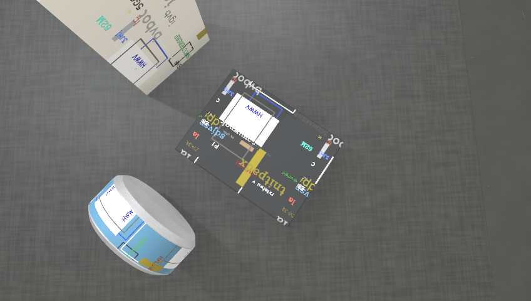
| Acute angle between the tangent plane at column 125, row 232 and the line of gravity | 84 deg |
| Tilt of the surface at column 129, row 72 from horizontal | 90 deg |
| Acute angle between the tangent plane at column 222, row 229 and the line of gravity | 90 deg |
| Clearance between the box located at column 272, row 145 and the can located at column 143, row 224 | 4 cm |
